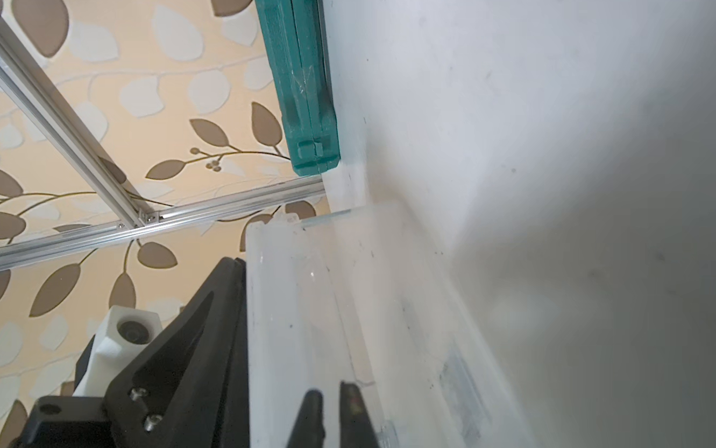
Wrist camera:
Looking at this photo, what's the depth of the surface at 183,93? 56.1 centimetres.
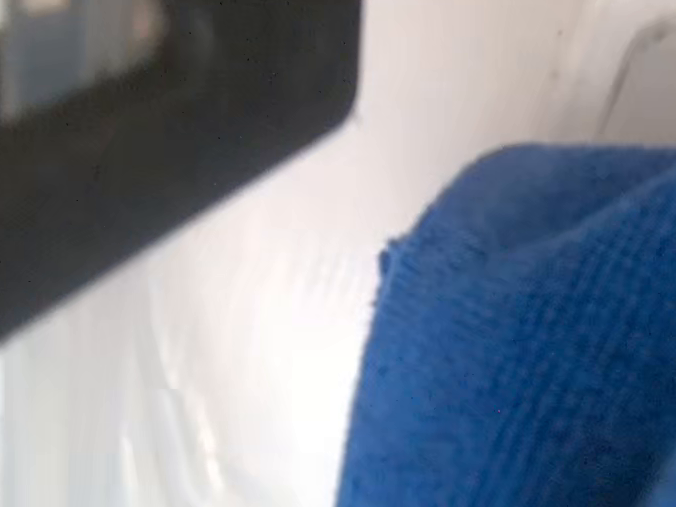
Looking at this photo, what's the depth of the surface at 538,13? 10.0 centimetres.
